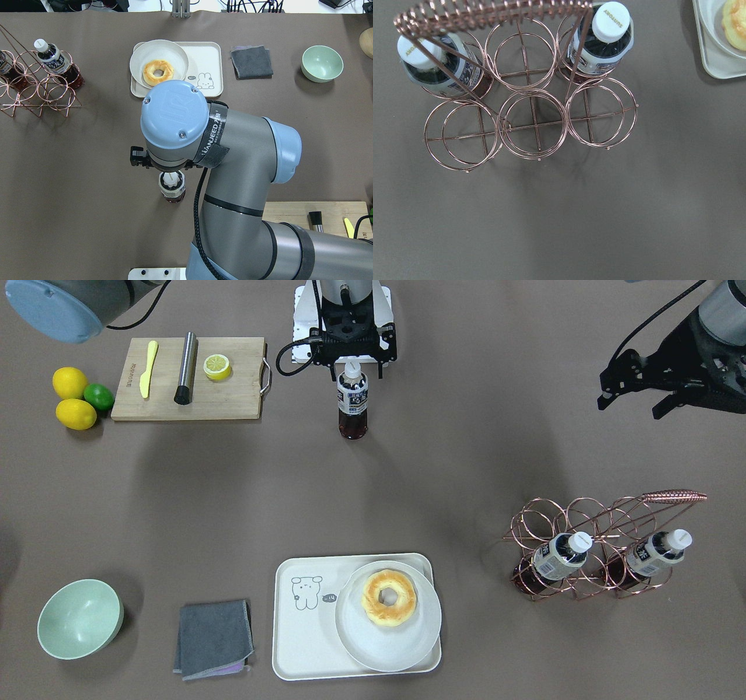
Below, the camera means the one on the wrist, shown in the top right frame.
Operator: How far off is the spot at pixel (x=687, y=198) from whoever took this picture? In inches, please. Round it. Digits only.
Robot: 18
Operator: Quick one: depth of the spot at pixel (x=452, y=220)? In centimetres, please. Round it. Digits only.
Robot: 44
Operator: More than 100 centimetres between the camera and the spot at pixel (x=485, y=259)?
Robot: No
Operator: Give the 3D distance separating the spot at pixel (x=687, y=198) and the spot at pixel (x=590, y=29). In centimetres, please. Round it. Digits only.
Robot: 34
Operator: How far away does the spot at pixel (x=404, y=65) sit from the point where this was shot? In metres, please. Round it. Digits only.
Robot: 0.26
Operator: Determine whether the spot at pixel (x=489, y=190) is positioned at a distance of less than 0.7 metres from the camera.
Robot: Yes
